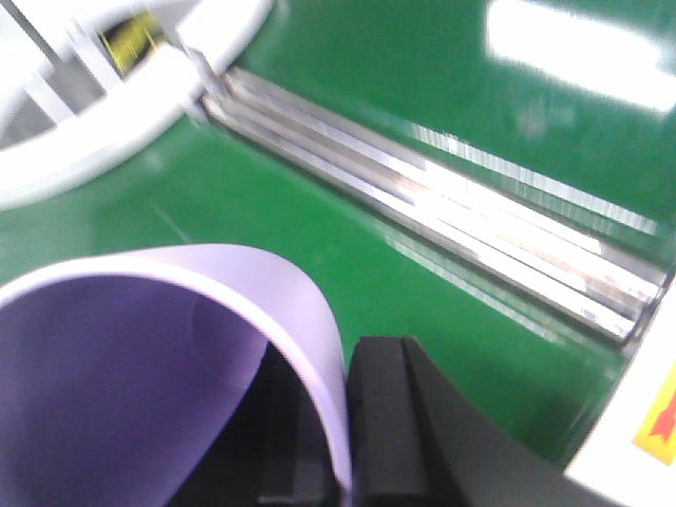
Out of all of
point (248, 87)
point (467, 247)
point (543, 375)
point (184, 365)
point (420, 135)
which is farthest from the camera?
point (248, 87)

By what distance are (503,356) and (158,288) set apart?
1.016ft

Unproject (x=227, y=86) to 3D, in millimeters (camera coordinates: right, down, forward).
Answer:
(-126, -171, 599)

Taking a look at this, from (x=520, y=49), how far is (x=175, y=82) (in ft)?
1.189

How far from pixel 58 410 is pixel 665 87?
54.1 cm

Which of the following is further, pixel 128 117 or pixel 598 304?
pixel 128 117

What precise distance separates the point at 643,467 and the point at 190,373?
274mm

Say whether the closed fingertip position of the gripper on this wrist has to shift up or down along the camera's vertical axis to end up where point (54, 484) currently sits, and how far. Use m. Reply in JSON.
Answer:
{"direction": "down", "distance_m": 0.024}

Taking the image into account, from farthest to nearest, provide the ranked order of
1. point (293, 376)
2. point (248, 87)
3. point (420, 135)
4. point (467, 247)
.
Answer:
point (248, 87) > point (420, 135) > point (467, 247) > point (293, 376)

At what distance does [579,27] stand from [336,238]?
334 mm

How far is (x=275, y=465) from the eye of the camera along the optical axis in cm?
7.7

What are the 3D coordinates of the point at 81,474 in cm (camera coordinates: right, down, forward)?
(-5.9, 5.5, 12.2)

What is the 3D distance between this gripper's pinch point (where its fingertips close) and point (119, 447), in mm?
64

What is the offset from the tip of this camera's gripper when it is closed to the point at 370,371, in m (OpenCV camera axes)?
(0.006, -0.004, -0.022)

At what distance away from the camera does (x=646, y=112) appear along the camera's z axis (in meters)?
0.471

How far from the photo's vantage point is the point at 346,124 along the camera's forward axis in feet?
1.769

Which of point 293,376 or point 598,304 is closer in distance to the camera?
point 293,376

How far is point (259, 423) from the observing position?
0.086 meters

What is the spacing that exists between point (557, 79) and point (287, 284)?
0.485 metres

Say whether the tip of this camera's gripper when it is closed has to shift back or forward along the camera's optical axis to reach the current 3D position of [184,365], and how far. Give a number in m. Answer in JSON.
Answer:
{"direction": "forward", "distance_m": 0.053}

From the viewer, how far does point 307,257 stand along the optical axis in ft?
1.535

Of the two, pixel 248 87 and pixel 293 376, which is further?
pixel 248 87

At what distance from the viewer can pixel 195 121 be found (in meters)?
0.581

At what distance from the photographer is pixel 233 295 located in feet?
0.282

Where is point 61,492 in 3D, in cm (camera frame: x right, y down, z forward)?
(-6.0, 5.6, 11.4)

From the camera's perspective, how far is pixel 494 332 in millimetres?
403

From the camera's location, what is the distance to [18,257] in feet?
1.744
